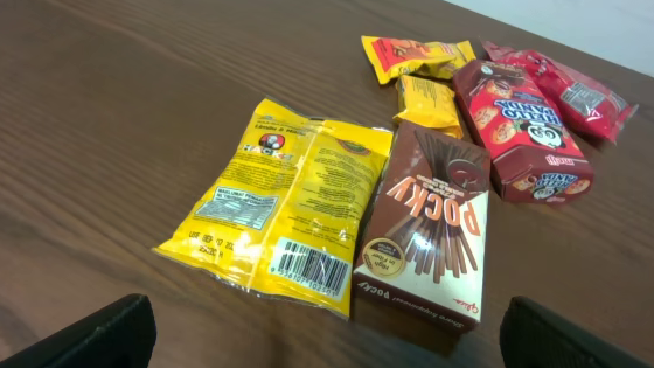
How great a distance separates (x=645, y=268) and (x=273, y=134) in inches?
11.69

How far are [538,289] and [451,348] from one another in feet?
0.28

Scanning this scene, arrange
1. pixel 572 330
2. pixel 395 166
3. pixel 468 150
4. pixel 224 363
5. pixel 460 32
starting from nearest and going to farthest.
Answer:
pixel 572 330
pixel 224 363
pixel 395 166
pixel 468 150
pixel 460 32

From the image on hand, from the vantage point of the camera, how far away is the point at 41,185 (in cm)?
24.3

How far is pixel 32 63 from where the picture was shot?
12.43 inches

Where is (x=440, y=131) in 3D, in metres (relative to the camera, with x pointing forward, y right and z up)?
(0.324, 0.097, 0.045)

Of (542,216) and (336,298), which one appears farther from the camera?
(542,216)

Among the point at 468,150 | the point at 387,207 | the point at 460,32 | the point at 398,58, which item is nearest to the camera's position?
the point at 387,207

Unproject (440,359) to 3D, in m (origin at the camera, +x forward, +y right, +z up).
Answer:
(0.216, 0.065, -0.100)

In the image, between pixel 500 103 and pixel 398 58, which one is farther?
pixel 398 58

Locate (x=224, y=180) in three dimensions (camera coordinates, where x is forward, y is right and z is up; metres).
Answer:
(0.246, -0.066, 0.002)

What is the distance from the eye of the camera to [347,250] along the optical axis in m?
0.21

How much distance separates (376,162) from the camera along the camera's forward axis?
0.938 feet

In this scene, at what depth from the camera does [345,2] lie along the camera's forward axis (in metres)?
0.49

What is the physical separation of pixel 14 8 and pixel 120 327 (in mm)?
431

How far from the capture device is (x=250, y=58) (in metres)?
0.37

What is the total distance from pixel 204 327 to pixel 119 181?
4.72 inches

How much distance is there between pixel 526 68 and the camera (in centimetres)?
37.7

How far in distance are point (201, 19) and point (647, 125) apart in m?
0.51

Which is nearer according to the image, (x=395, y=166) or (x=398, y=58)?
(x=395, y=166)

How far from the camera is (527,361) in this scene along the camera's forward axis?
0.08 m

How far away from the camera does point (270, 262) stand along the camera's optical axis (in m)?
0.21

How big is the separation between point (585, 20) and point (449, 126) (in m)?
0.35
